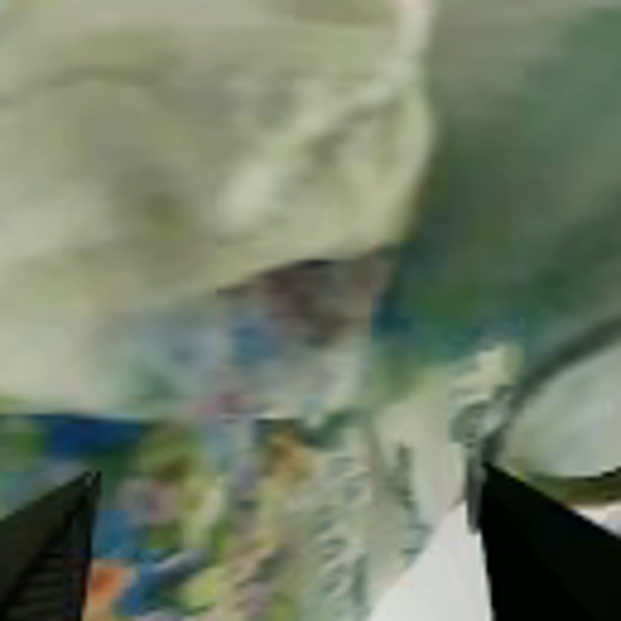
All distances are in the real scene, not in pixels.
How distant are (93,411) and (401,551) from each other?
0.547 feet

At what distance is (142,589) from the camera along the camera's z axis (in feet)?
0.94

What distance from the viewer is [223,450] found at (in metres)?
0.29

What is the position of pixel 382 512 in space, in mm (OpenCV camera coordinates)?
(23, 66, 375)

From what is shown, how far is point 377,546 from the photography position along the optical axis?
385 mm

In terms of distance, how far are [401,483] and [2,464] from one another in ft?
0.53

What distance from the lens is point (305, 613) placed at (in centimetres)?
36.3

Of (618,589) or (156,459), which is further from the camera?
(156,459)

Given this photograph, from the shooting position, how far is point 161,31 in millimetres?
258

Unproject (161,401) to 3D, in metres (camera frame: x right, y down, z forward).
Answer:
(-0.035, 0.022, 0.271)

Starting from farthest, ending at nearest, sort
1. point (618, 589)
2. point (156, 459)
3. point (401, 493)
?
point (401, 493), point (156, 459), point (618, 589)

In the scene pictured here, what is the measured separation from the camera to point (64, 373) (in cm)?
24.8

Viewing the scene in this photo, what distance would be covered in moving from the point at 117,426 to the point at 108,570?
3.7cm

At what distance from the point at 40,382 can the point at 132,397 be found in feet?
0.09

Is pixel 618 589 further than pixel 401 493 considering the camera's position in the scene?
No

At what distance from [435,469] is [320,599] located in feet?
0.18

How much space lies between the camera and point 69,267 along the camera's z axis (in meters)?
0.24

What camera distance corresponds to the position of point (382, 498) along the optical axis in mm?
370

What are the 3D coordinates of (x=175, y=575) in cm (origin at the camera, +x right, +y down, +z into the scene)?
(-3.4, 6.7, 29.0)

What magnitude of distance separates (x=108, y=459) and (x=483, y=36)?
0.590ft

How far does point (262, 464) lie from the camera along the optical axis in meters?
0.31

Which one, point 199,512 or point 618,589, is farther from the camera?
point 199,512

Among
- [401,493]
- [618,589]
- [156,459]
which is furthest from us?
[401,493]
